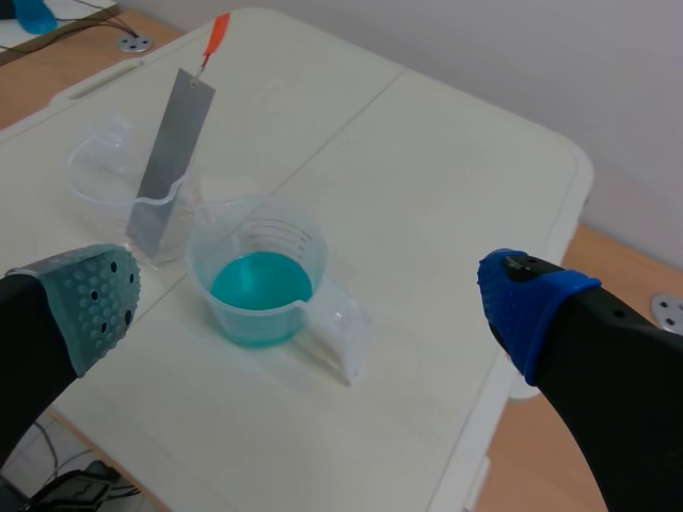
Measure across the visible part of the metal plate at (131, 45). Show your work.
True size ≈ 7.6 cm
Edges: (116, 43), (153, 43)
Size in the image = 153 − 116 = 37 px
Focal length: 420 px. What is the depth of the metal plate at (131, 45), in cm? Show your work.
Depth = focal length × true size / size in the image = 420 × 7.6 / 37 = 86.3 cm
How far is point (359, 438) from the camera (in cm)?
30.2
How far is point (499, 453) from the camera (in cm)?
49.3
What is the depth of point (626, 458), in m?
0.069
